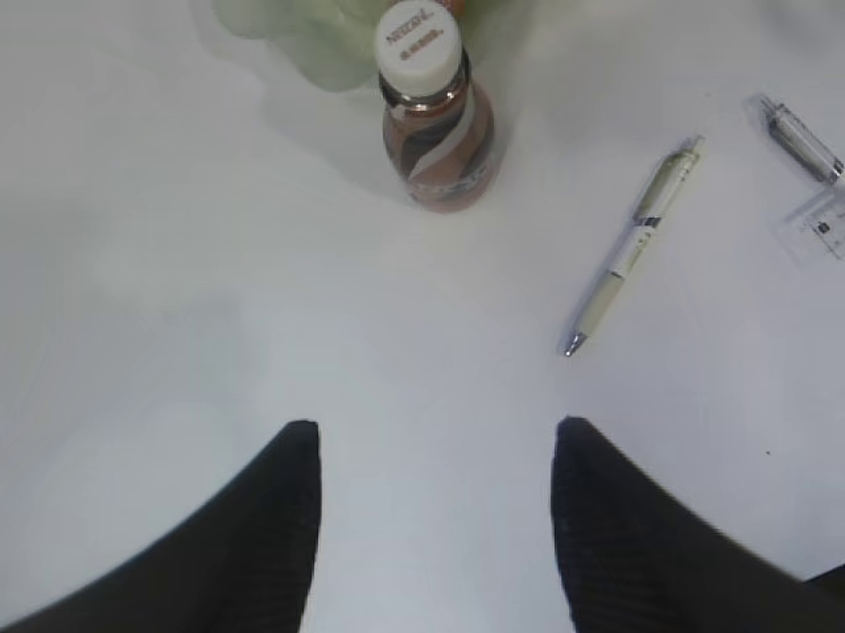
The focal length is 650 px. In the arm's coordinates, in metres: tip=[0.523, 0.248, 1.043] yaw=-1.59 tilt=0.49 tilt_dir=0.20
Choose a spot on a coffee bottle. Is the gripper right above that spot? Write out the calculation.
Coffee bottle: pixel (439, 115)
Going straight down, the gripper lands at: (481, 399)
Gap right in the picture ≈ -0.013 m
Gap up in the picture ≈ 0.122 m
Picture right, in the arm's axes = (cos(yaw), sin(yaw)) = (cos(-1.59), sin(-1.59)) = (-0.019, -1.000)
Picture up, in the arm's axes = (-sin(yaw), cos(yaw)) = (1.000, -0.019)
Move = gap right * picture right + gap up * picture up = -0.013 * (-0.019, -1.000) + 0.122 * (1.000, -0.019) = (0.122, 0.011) m
Target = tip + move = (0.523, 0.248) + (0.122, 0.011) = (0.645, 0.259) m
Length of the move = sqrt(0.122^2 + 0.011^2) = 0.122 m
Lined up (within 0.02 m)? 0.122 >= 0.02, so no
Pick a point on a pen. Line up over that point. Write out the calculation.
Pen: pixel (674, 172)
Going straight down, the gripper lands at: (481, 399)
Gap right in the picture ≈ 0.111 m
Gap up in the picture ≈ 0.131 m
Picture right, in the arm's axes = (cos(yaw), sin(yaw)) = (cos(-1.59), sin(-1.59)) = (-0.019, -1.000)
Picture up, in the arm's axes = (-sin(yaw), cos(yaw)) = (1.000, -0.019)
Move = gap right * picture right + gap up * picture up = 0.111 * (-0.019, -1.000) + 0.131 * (1.000, -0.019) = (0.129, -0.113) m
Target = tip + move = (0.523, 0.248) + (0.129, -0.113) = (0.652, 0.135) m
Length of the move = sqrt(0.129^2 + (-0.113)^2) = 0.171 m
Lined up already (within 0.02 m)? 0.171 >= 0.02, so no
